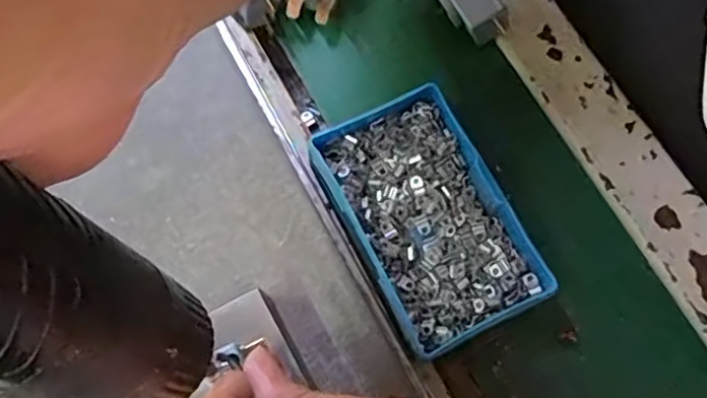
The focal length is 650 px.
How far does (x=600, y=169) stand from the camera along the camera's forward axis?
0.32 meters

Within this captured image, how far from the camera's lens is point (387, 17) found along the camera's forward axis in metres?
0.36

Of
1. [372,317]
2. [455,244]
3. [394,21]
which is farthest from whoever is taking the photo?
[394,21]

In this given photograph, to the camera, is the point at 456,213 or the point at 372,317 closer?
the point at 372,317

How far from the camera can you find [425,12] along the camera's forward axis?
0.36 metres

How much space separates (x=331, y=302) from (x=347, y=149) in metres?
0.08

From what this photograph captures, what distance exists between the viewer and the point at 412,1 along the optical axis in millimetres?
356

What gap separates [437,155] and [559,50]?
0.300 ft

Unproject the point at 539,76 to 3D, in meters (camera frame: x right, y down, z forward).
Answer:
(0.097, -0.064, 0.340)

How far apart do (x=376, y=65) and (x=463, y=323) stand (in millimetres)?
151

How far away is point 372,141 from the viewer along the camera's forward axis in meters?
0.32

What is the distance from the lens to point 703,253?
30.8 centimetres

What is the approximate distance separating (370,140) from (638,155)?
0.13 metres

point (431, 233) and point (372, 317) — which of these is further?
point (431, 233)

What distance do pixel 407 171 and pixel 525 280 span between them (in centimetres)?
7.6

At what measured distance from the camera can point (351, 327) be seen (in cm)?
27.7

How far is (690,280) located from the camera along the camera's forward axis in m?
0.30

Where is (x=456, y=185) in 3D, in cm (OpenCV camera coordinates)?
(5.0, -0.7, 31.6)

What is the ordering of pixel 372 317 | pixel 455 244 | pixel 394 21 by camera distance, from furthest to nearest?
1. pixel 394 21
2. pixel 455 244
3. pixel 372 317

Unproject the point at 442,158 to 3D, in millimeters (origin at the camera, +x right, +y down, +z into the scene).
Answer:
(43, -20, 318)

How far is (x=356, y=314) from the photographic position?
0.28 metres

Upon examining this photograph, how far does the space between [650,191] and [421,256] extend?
118 millimetres
